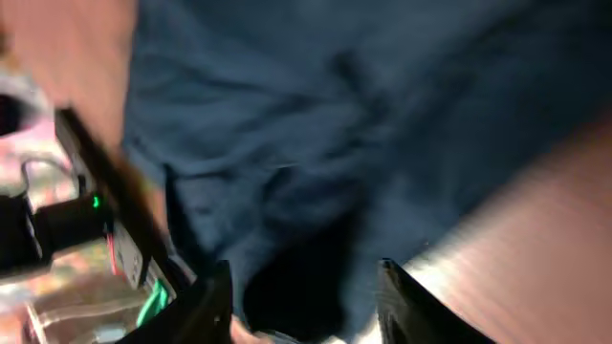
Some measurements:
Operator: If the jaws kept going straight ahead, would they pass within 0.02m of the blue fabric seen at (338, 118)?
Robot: no
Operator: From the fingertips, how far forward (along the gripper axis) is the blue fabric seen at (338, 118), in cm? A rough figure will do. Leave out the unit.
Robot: 9
